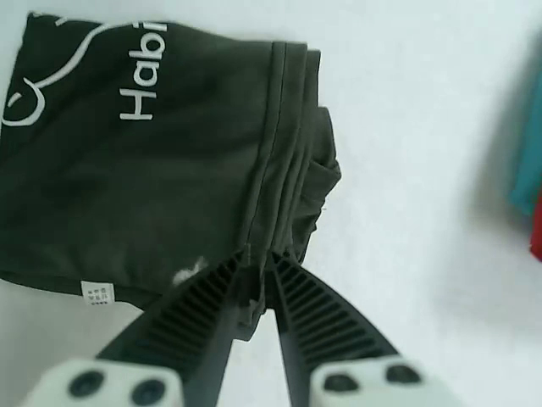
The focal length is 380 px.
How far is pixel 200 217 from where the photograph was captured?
0.672ft

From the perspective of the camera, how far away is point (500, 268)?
0.731 ft

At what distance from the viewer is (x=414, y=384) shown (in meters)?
0.073

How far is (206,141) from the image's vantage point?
0.670ft

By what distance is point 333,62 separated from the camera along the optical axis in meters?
0.219

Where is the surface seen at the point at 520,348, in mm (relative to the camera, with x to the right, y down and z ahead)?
(142, 85, 224)

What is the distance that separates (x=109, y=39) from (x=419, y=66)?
6.77 inches

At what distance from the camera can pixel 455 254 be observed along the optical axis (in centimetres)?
22.2

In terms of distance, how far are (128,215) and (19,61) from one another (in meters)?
0.106

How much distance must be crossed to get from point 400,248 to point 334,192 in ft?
0.166

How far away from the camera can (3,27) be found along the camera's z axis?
0.710ft

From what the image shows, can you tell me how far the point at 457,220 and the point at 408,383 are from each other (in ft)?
0.557

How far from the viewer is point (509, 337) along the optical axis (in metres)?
0.224

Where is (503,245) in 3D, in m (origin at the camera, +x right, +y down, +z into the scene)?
(0.130, 0.024, 0.223)

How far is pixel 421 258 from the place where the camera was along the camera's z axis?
0.222 metres

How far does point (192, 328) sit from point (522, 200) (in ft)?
0.628

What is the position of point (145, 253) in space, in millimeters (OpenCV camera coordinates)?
(-71, 26, 204)

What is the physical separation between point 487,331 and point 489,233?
0.057 m
